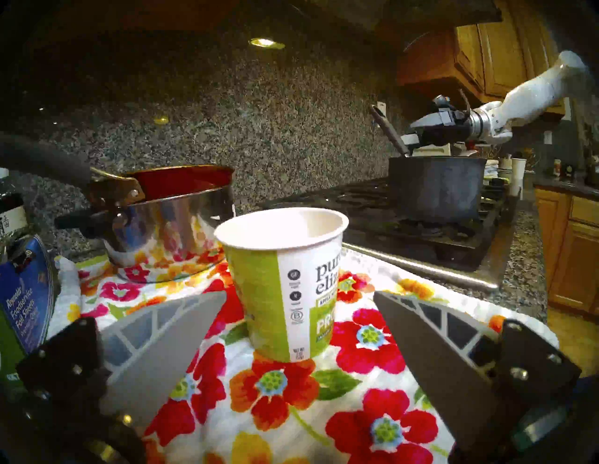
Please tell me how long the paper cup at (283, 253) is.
close to 114 millimeters
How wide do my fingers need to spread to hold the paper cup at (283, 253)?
67 millimeters or so.
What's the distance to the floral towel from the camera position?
118 millimeters or so.
